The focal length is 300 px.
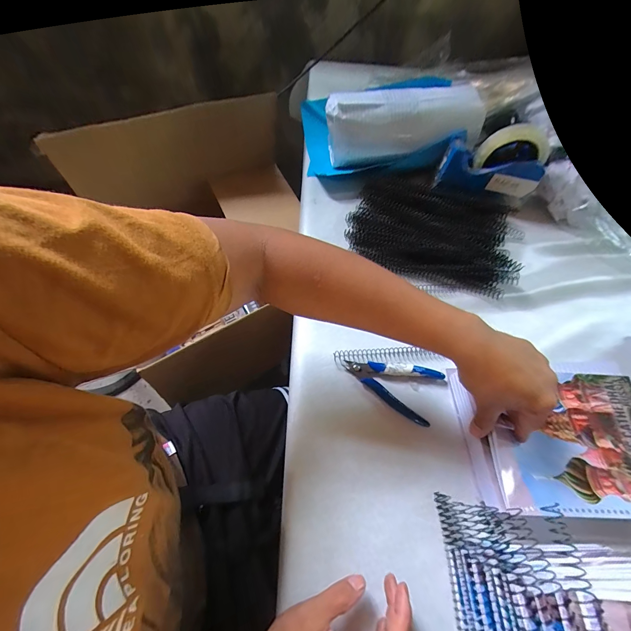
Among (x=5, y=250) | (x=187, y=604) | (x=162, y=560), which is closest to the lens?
(x=5, y=250)

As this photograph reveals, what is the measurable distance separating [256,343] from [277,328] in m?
0.048

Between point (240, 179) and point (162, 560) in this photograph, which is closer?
point (162, 560)

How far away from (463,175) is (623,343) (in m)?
0.344

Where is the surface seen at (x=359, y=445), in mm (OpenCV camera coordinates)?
(51, 149, 341)

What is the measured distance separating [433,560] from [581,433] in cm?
21.3

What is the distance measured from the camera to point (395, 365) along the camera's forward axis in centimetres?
37.5

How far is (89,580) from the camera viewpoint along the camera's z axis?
18.2cm

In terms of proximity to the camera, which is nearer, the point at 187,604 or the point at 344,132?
the point at 187,604

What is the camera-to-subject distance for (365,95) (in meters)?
0.475

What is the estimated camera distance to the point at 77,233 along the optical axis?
147 millimetres

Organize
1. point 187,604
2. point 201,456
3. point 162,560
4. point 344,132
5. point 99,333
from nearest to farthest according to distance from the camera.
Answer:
point 99,333 < point 162,560 < point 187,604 < point 201,456 < point 344,132

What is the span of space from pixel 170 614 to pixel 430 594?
237 millimetres

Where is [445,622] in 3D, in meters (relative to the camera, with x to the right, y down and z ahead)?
(0.119, 0.283, 0.274)

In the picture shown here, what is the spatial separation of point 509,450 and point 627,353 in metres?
0.281

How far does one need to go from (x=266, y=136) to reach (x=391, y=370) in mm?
528

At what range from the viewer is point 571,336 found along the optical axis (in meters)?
0.426

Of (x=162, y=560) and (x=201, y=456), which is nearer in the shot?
(x=162, y=560)

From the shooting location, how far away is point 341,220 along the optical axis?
0.486 metres

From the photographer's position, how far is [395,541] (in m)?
0.304

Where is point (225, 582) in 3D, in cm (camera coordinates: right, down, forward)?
(-10.9, 32.3, 36.0)

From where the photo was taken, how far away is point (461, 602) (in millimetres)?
272

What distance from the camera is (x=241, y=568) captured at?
0.375 metres
